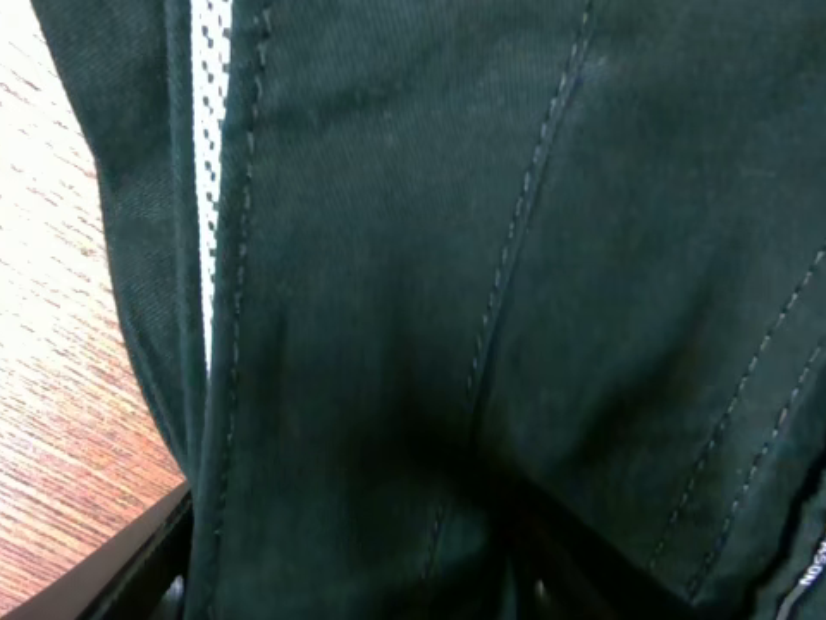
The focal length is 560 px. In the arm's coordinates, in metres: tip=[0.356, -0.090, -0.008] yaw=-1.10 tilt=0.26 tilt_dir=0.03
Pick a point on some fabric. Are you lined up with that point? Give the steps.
Fabric: pixel (613, 317)
Spot straight below the gripper: (354, 488)
Gap right in the image ~ 0.047 m
Gap up in the image ~ 0.031 m
Image right, in the arm's axes = (cos(yaw), sin(yaw)) = (cos(-1.10), sin(-1.10)) = (0.454, -0.891)
Image up, in the arm's axes = (-sin(yaw), cos(yaw)) = (0.891, 0.454)
Move = gap right * image right + gap up * image up = 0.047 * (0.454, -0.891) + 0.031 * (0.891, 0.454) = (0.049, -0.028) m
New position = tip + move = (0.356, -0.090) + (0.049, -0.028) = (0.405, -0.118) m
Length of the move = sqrt(0.049**2 + (-0.028)**2) = 0.056 m
Lined up (within 0.02 m)? 0.056 >= 0.02, so no
